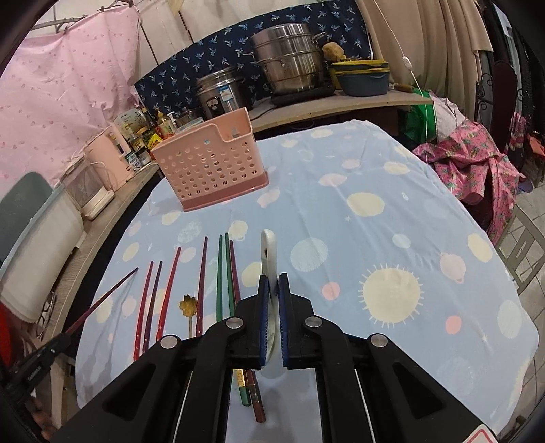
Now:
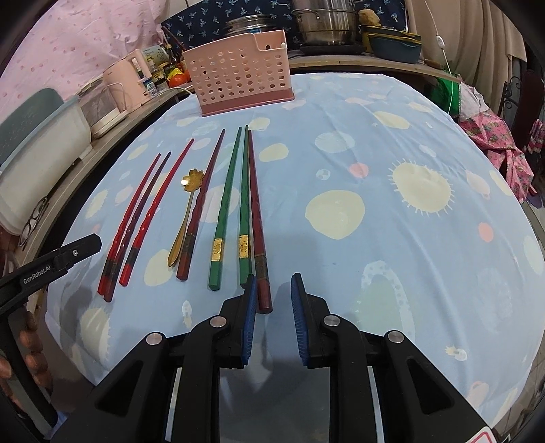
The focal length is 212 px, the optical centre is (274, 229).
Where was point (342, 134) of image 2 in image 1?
[315, 241]
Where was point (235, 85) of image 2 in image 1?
[209, 180]
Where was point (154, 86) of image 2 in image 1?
[136, 157]
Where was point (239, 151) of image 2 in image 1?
[223, 273]
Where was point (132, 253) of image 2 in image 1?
hidden
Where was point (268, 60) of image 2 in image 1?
[236, 150]
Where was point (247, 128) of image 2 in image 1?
[227, 238]
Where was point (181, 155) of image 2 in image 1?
[172, 268]
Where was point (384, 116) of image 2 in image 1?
[358, 200]
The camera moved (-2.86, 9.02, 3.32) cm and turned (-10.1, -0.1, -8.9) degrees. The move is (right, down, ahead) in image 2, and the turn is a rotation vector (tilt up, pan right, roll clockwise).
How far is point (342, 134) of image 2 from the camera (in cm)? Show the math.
Same point in image 1: (315, 241)
Lens distortion: too large to triangulate
Depth by eye: about 22.4 cm
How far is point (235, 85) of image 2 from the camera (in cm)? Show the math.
Same point in image 1: (209, 180)
Lens distortion: too large to triangulate
Depth by eye: about 31.3 cm
